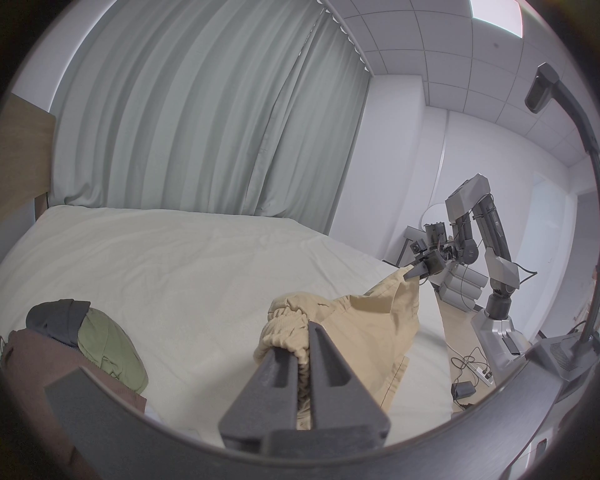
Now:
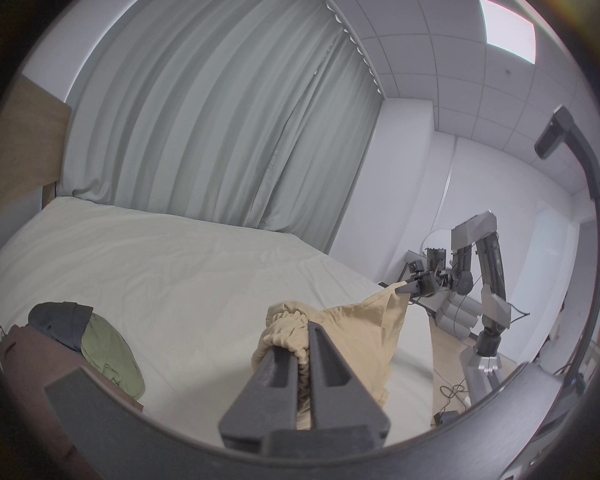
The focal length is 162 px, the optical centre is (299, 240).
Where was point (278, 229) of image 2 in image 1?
[275, 214]
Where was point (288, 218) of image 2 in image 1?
[284, 202]
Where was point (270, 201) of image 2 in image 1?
[264, 186]
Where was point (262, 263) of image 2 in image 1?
[262, 246]
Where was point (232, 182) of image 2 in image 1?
[224, 171]
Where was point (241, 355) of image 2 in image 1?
[249, 337]
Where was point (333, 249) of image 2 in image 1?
[332, 229]
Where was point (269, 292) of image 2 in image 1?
[272, 272]
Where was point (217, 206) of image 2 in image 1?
[211, 196]
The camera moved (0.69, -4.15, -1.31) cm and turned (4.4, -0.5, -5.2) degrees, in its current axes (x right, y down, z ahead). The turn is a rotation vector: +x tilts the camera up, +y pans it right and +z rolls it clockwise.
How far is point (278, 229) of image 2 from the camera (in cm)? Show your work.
In image 1: (275, 214)
Lens distortion: small
Corrected for the turn = (275, 214) rotated by (-4.4, 0.5, 5.2) degrees = (279, 225)
Disparity in y = 225 - 229 = -4 px, too small to triangulate
Depth ≈ 157.0 cm
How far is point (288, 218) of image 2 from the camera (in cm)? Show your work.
In image 1: (284, 202)
Lens distortion: small
Corrected for the turn = (284, 202) rotated by (-4.4, 0.5, 5.2) degrees = (289, 214)
Disparity in y = 214 - 218 = -4 px, too small to triangulate
Depth ≈ 161.3 cm
